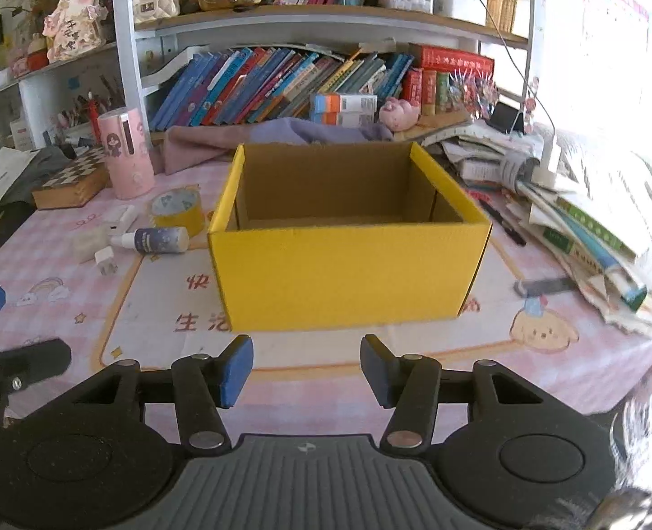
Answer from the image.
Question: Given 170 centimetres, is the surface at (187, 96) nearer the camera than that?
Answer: yes

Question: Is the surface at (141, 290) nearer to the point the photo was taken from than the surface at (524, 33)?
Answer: yes

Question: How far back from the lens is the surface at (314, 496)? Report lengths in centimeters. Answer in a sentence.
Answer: The surface at (314, 496) sits about 4.2 centimetres away.

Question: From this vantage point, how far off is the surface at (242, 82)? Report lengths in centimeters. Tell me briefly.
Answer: Looks like 68.3 centimetres.

